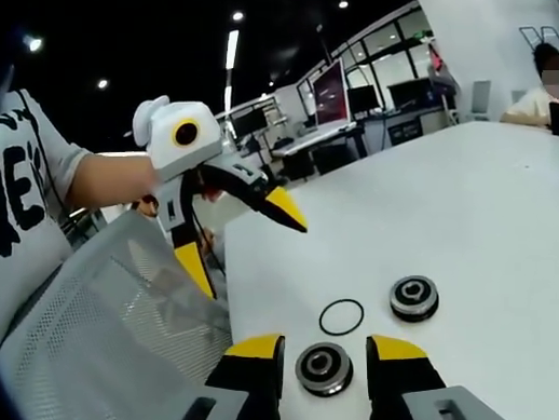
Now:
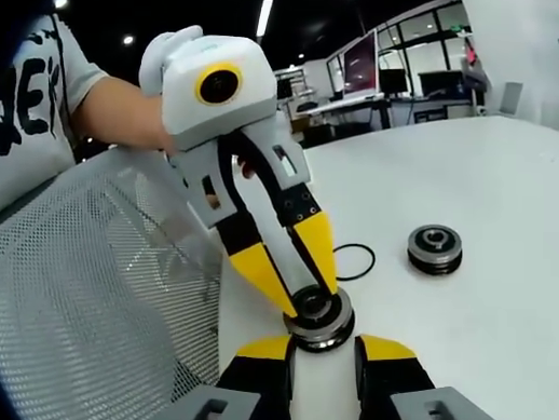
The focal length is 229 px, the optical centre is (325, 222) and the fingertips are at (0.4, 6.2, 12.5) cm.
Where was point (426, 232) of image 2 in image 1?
[405, 286]
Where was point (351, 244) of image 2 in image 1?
[340, 300]
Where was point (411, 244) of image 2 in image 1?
[393, 299]
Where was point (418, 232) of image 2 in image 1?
[397, 287]
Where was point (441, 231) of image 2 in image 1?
[418, 282]
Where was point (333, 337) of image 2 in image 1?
[338, 384]
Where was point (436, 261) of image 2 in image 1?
[416, 312]
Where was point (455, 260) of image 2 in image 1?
[433, 307]
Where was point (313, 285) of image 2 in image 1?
[315, 345]
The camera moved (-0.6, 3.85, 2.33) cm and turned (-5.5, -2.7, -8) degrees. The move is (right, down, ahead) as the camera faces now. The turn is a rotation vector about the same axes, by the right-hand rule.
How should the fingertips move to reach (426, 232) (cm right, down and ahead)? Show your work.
Same point in image 1: (405, 286)
Lens distortion: too large to triangulate
Depth ≈ 16.0 cm
Right of the camera ≈ 7.6 cm
Down from the camera ≈ 0.7 cm
From the fingertips = (right, down, depth) - fingertips = (7.6, 0.7, 16.0) - (0.4, 6.2, 12.5) = (7.2, -5.5, 3.5) cm
Between the fingers? no
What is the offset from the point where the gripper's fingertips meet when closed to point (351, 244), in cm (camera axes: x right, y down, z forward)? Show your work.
Same point in image 1: (340, 300)
Lens distortion: too large to triangulate
Depth ≈ 20.1 cm
Right of the camera = (x - centre x) * depth / focal length = (351 - 325) * 20.1 / 229 = 2.3 cm
Down from the camera = (y - centre y) * depth / focal length = (244 - 222) * 20.1 / 229 = 1.9 cm
From the fingertips = (right, down, depth) - fingertips = (2.3, 1.9, 20.1) - (0.4, 6.2, 12.5) = (1.9, -4.3, 7.6) cm
Between the fingers? no
